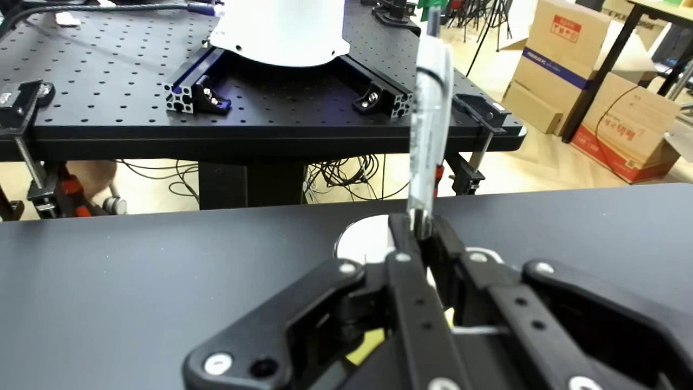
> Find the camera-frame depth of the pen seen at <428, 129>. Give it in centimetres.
I'd estimate 15.0 cm.
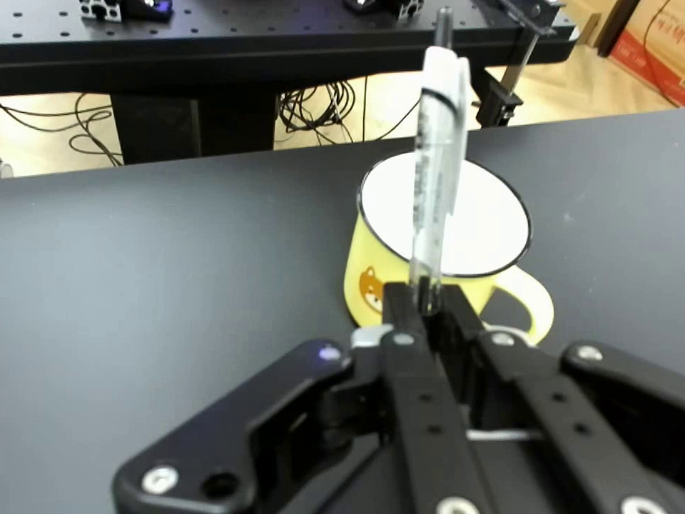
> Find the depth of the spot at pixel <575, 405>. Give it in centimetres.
I'd estimate 9.6 cm.
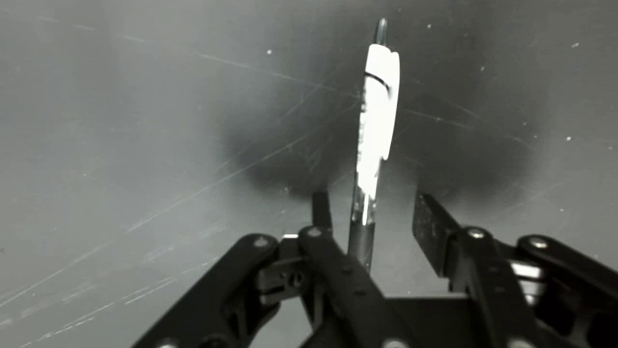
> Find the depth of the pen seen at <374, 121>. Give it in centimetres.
I'd estimate 15.0 cm.
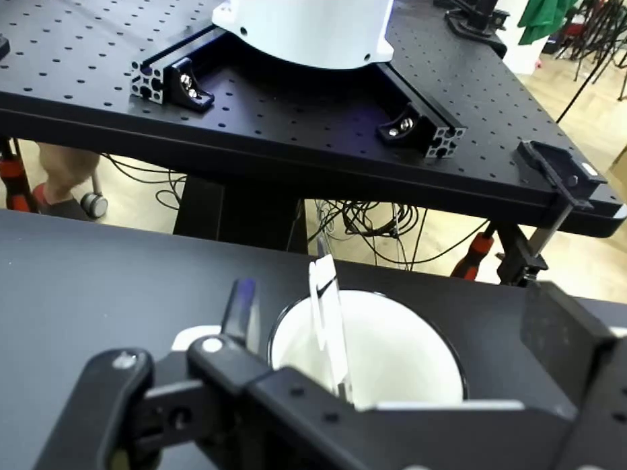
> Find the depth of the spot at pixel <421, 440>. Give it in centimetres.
I'd estimate 8.1 cm.
